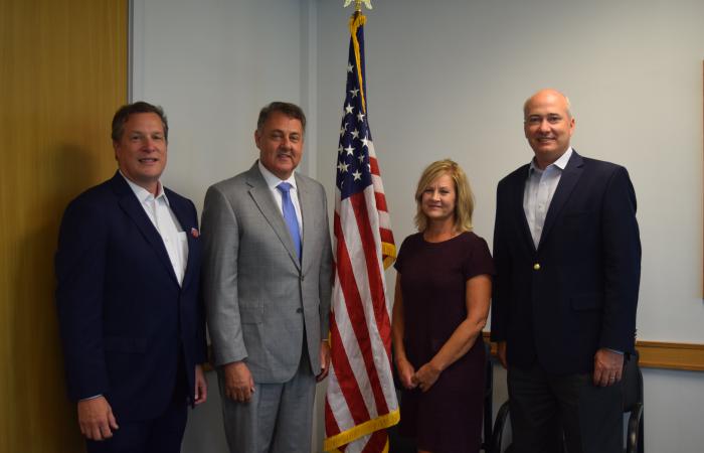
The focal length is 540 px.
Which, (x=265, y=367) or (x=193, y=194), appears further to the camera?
(x=193, y=194)

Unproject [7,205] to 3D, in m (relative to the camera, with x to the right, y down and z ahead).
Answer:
(-1.12, -0.07, 1.76)

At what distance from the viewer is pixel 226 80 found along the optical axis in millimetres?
2893

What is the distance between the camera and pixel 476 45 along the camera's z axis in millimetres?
3127

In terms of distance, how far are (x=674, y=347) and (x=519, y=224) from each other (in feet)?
3.92

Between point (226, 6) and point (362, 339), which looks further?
point (226, 6)

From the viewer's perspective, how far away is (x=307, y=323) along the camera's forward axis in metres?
2.13

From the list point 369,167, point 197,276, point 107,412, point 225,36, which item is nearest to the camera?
point 107,412

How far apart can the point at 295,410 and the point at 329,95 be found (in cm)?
214

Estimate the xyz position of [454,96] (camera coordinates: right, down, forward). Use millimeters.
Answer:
(604, -770, 3186)

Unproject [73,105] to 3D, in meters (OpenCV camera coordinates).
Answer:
(-1.03, -0.45, 1.99)

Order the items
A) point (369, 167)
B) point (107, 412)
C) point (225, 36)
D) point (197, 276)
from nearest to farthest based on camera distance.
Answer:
point (107, 412) → point (197, 276) → point (369, 167) → point (225, 36)

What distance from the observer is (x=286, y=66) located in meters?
3.42

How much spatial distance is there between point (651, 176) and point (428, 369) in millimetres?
1543

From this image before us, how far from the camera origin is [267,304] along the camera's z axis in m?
2.05

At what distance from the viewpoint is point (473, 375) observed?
2.24 metres

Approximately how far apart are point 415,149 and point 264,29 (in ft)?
3.80

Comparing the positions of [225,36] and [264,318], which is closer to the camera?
[264,318]

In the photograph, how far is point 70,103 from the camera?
1.98m

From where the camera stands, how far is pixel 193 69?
266 cm

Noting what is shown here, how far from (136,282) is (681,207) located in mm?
2510

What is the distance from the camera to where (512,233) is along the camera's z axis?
7.22 ft

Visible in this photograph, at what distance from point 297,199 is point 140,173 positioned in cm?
64
